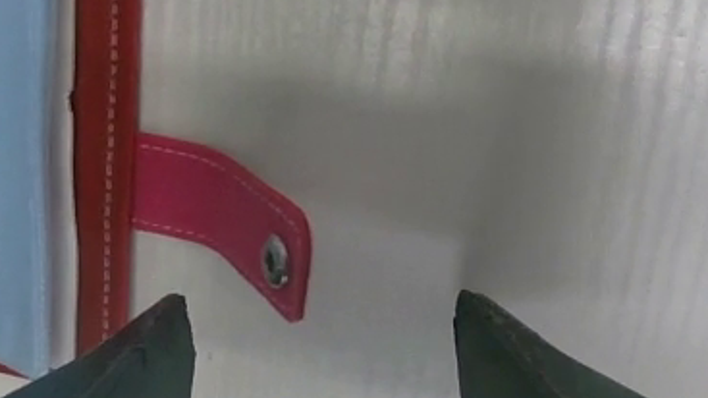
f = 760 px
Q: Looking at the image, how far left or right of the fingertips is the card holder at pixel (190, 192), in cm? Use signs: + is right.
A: -2.8
